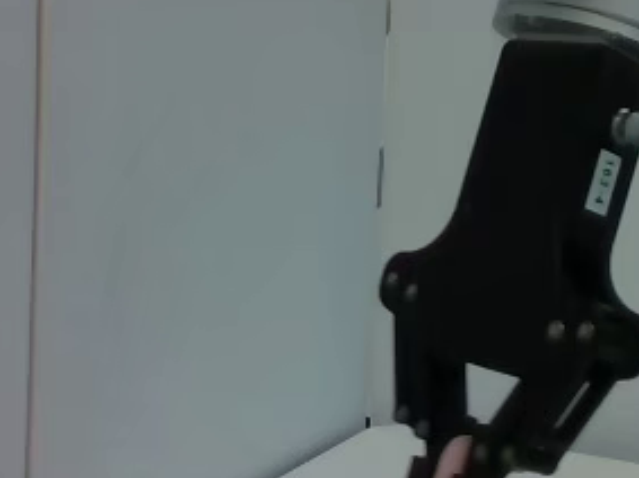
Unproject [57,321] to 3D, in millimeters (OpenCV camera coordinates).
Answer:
(-124, 39, 661)

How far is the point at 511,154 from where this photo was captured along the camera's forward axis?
1.242ft

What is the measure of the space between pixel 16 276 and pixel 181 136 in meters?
0.154

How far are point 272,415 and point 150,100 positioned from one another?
0.255m

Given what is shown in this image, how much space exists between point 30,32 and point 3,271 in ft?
0.355

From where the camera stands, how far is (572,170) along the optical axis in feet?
1.211

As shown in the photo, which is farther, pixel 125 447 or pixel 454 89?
pixel 454 89

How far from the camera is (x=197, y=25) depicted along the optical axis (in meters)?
0.756

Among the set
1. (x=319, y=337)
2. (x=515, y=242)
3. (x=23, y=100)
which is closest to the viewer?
(x=515, y=242)

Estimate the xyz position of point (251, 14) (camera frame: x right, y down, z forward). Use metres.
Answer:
(-0.040, -0.133, 0.810)

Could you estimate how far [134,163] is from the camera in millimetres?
709

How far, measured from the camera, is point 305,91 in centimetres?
88.8

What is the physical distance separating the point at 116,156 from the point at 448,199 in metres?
0.370

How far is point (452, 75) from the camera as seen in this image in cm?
99.5

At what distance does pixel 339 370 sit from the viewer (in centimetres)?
97.9

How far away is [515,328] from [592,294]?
2.4 centimetres

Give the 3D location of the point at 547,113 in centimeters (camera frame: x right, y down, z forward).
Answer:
(6.2, -3.4, 37.4)

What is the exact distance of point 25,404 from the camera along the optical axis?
644 mm

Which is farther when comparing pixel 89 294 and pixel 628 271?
pixel 628 271

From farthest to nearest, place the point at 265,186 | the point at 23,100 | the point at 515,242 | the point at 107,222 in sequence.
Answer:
the point at 265,186
the point at 107,222
the point at 23,100
the point at 515,242

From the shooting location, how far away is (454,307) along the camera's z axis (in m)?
0.382

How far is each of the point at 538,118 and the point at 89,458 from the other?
39.2cm

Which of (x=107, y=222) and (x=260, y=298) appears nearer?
(x=107, y=222)
